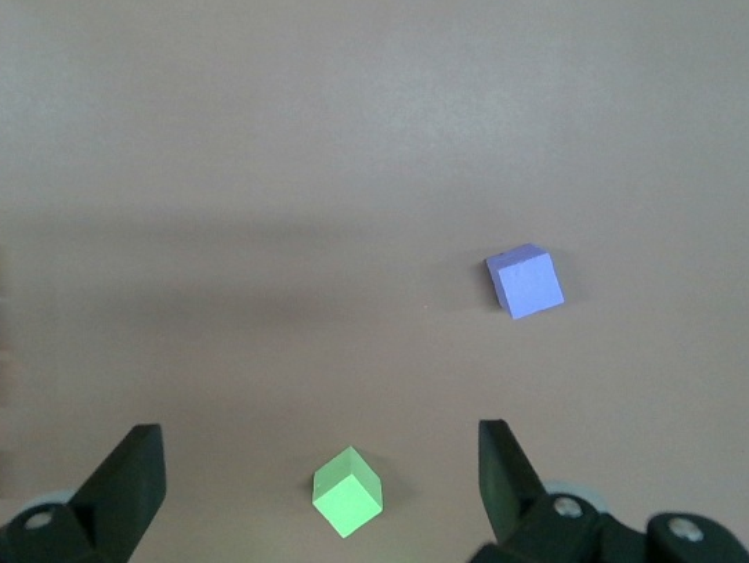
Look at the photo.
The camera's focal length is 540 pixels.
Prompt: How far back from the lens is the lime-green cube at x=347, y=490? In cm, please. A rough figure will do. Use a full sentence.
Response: The lime-green cube at x=347, y=490 is at a depth of 62 centimeters.

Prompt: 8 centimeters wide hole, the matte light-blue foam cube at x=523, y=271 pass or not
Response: yep

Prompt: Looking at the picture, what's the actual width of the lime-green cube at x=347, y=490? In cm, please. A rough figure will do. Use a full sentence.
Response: The span of the lime-green cube at x=347, y=490 from edge to edge is 8 centimeters.

